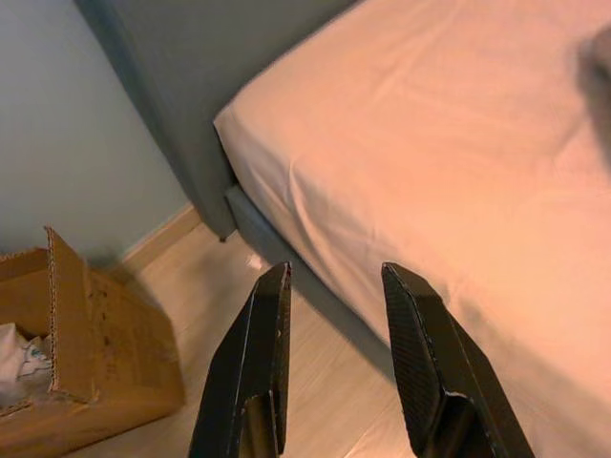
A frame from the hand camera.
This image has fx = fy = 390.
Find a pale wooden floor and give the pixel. (200, 320)
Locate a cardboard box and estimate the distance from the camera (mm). (100, 359), 501 millimeters
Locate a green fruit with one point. I can't see the green fruit here.
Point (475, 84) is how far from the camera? Roughly 512 millimeters.
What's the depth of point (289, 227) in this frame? Roughly 531 millimeters.
